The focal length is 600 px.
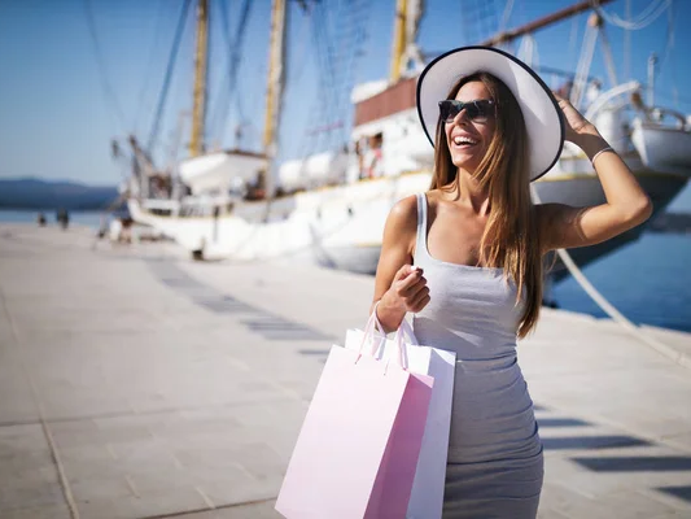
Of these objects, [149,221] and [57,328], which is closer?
[57,328]

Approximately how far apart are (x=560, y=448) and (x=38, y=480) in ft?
9.63

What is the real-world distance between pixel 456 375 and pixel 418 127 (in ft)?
53.7

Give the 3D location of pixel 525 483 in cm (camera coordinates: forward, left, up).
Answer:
(162, -49, -61)

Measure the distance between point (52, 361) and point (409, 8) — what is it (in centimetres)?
2070

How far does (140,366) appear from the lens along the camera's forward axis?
5.34m

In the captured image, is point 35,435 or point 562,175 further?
point 562,175

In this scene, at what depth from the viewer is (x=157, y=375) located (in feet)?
16.6

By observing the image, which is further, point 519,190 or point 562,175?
point 562,175

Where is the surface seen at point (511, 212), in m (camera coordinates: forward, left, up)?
(1.68, -0.47, 0.13)

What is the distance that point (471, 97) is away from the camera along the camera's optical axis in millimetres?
1721

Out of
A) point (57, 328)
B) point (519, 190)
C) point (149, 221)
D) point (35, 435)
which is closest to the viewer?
point (519, 190)

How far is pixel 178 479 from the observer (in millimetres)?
3067

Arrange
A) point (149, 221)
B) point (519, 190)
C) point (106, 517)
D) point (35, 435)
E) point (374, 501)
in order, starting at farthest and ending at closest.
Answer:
point (149, 221) > point (35, 435) > point (106, 517) > point (519, 190) > point (374, 501)

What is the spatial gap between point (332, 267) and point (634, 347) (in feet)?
46.1

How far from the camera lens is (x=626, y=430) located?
405 centimetres

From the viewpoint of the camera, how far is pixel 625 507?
288cm

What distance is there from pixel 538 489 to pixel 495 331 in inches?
18.2

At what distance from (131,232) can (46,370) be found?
24291 mm

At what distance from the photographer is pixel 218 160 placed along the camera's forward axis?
2688 centimetres

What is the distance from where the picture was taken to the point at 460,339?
1.59 metres

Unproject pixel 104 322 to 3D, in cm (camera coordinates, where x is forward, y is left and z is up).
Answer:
(741, 296, -77)

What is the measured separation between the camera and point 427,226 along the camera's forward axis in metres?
1.70
